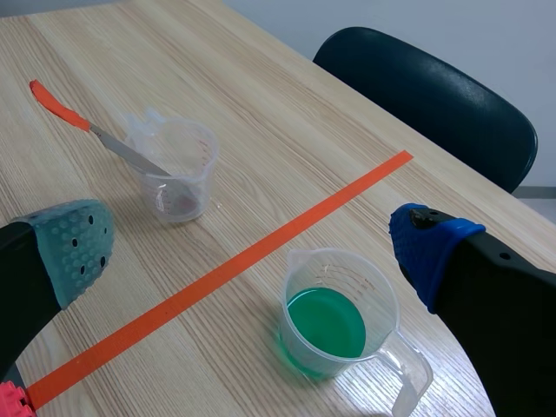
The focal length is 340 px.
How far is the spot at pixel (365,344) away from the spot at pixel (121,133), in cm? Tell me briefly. distance from the spot at pixel (365,344) to the spot at pixel (121,133) is roughly 40.7 cm
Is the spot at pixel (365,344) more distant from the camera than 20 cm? yes
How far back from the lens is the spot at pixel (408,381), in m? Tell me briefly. The spot at pixel (408,381) lies at roughly 0.249 m from the camera.
